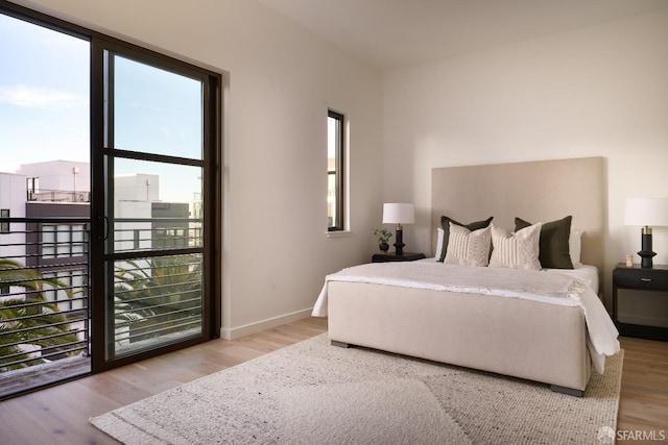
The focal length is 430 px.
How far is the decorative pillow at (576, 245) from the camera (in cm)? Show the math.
Edge pixels: (577, 229), (574, 267)
Real span ≈ 34.5 cm
Span in pixels = sqrt((577 - 574)^2 + (267 - 229)^2) = 38 px
Distance from the camera = focal length * real span / span in pixels = 430 * 34.5 / 38 = 390.4 cm
